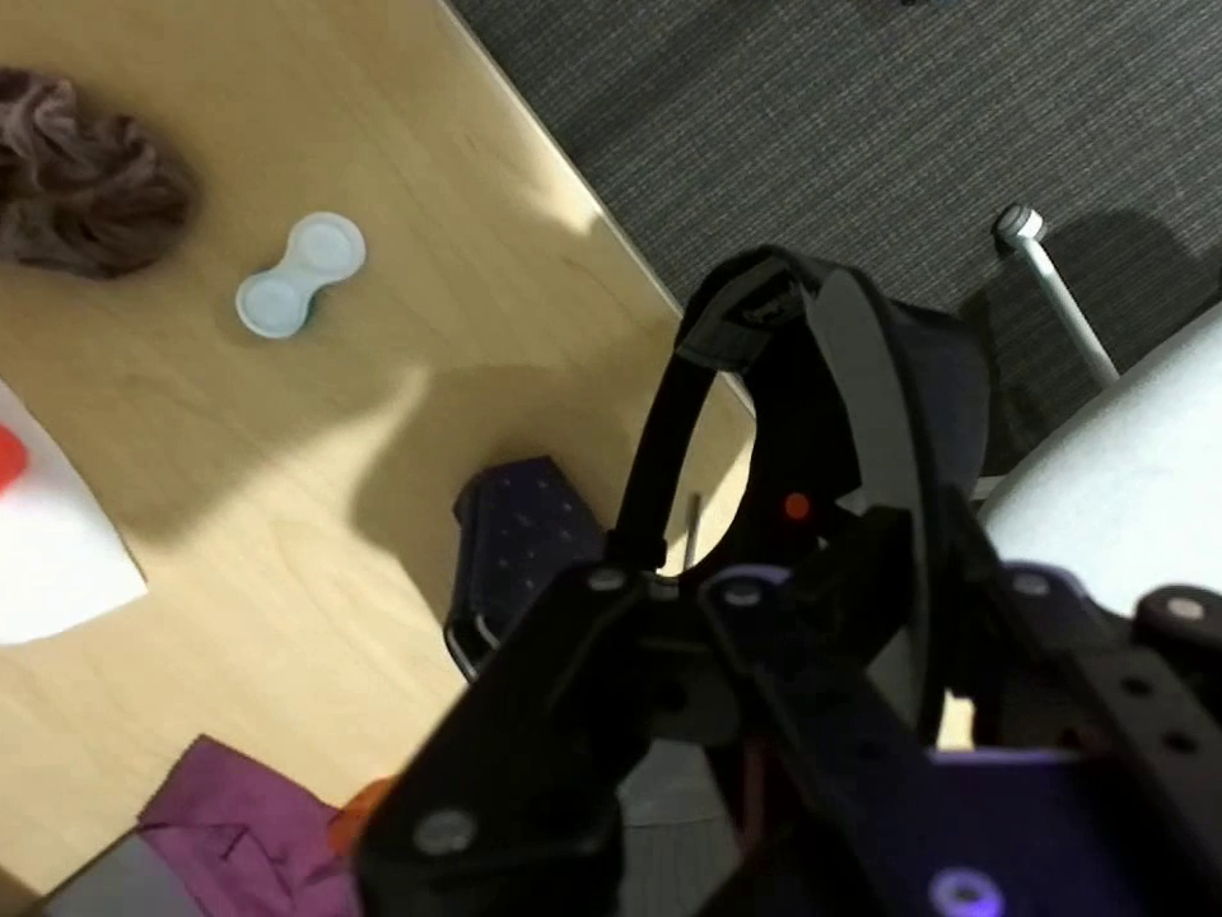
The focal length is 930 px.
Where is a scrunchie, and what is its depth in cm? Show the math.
Location: (52, 189)
Edges: (40, 267), (72, 86)
Apparent span = sqrt((72 - 40)^2 + (267 - 86)^2) = 184 px
True span: about 7.7 cm
Depth = focal length * true span / apparent span = 930 * 7.7 / 184 = 38.9 cm
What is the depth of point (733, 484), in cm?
49.2
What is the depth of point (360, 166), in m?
0.42
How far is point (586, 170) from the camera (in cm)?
116.2
